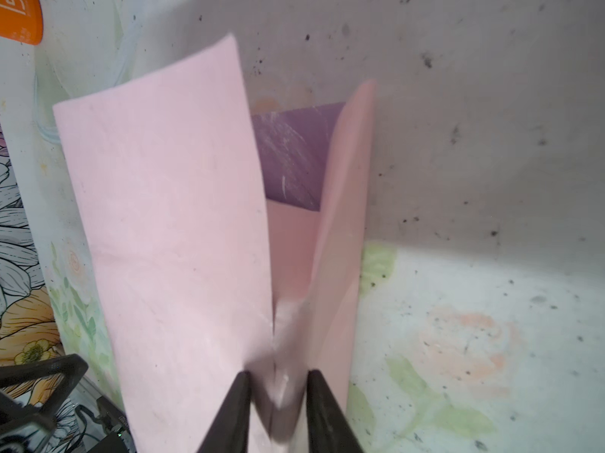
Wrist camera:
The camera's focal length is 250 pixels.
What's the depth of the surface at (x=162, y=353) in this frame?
11 cm
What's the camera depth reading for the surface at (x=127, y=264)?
11 cm
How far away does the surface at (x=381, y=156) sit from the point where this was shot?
13 cm
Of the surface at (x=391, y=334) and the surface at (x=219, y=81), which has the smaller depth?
The surface at (x=219, y=81)
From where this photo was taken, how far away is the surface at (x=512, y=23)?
10 cm
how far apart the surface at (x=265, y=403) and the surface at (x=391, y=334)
9 cm
